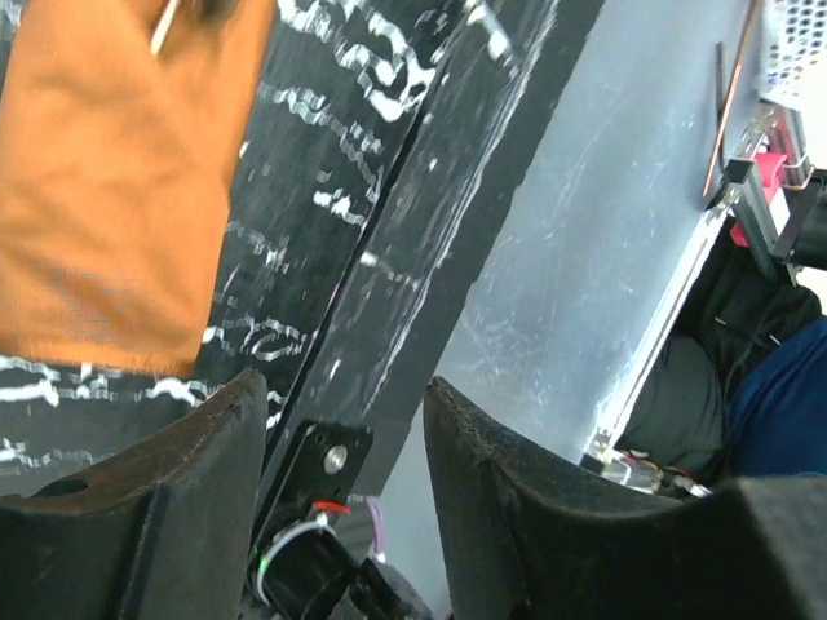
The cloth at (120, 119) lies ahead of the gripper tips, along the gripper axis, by 0.12m.
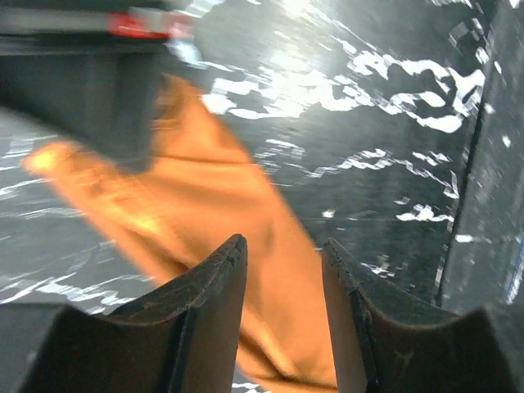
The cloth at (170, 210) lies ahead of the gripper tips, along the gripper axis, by 0.04m.
